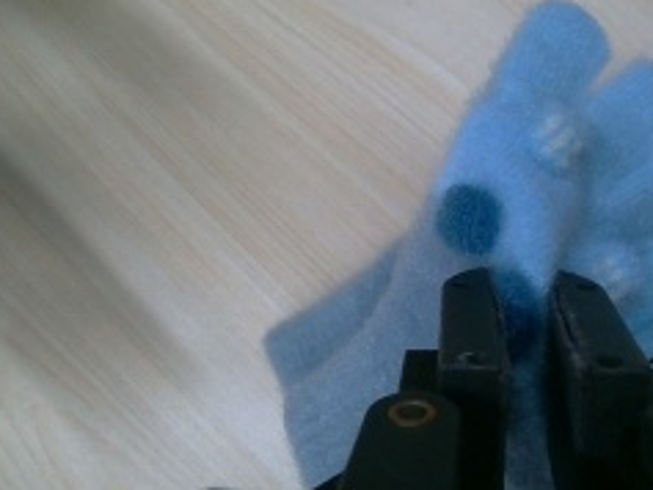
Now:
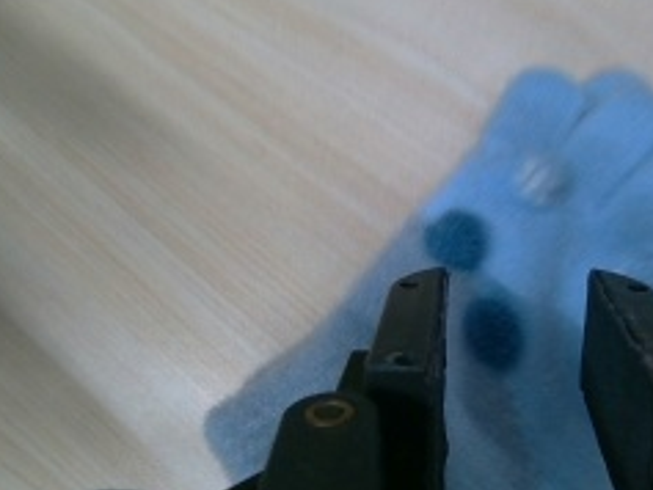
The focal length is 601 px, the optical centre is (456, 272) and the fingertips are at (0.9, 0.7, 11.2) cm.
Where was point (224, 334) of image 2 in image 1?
[254, 292]
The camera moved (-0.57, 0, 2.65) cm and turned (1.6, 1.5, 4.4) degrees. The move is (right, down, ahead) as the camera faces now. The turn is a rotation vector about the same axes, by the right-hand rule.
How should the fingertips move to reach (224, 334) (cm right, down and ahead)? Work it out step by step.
Same point in image 1: (254, 292)
Lens distortion: small
Without the rotation = (254, 292) rotated by (-1.6, -1.5, -4.4) degrees = (239, 325)
Disparity in x = 239 - 224 = 15 px
Pixels from centre = 239 - 456 = -217 px
Depth = (focal length × move right - pixels from centre × move ahead) / disparity = (601 × (-0.57) - (-217) × 2.65) / 15 = (-342.57 - (-575.05)) / 15 = 232.48 / 15 = 15.5 cm
Right of the camera = (x - centre x) × depth / focal length = (224 - 456) × 15.5 / 601 = -6.0 cm
Down from the camera = (y - centre y) × depth / focal length = (334 - 272) × 15.5 / 601 = 1.6 cm
Offset = (right, down, depth) - fingertips = (-6.0, 1.6, 15.5) - (0.9, 0.7, 11.2) = (-6.9, 0.9, 4.3) cm
Between the fingers? no
